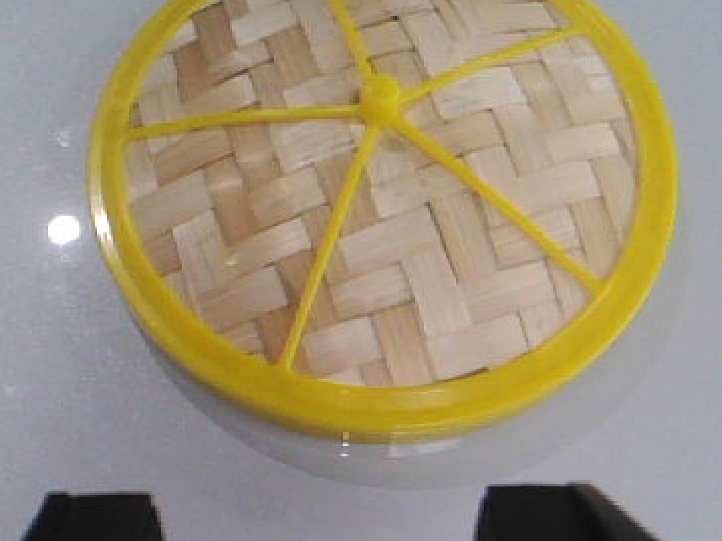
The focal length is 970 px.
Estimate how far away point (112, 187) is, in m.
0.36
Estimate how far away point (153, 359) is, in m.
0.35
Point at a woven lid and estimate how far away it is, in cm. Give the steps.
Location: (383, 171)
Endpoints: (92, 183), (673, 183)
Size in pixels = 673 - 92 = 581 px
Physical size: about 21.5 cm
Depth = focal length * physical size / size in pixels = 970 * 21.5 / 581 = 35.9 cm
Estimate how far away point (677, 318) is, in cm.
35.7
